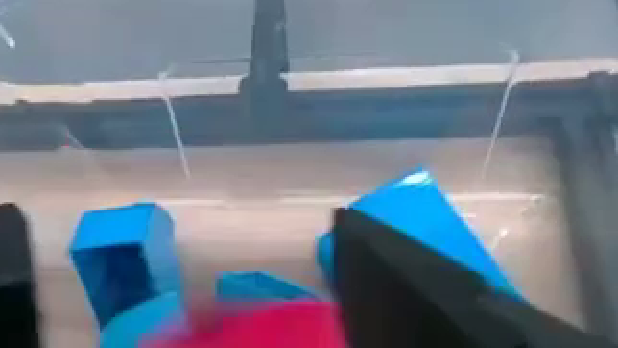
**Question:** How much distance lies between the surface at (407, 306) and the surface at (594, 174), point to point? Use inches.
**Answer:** It comes to 10.0 in.

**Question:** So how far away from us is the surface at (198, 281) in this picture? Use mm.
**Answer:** Estimated at 299 mm.

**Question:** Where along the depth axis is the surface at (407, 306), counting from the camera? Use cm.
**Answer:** The surface at (407, 306) sits about 8.3 cm away.

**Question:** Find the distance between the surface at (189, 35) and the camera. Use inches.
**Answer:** 8.3 in or so.

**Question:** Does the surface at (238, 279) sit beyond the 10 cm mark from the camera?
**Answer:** yes

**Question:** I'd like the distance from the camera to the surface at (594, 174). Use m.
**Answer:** I'd estimate 0.308 m.

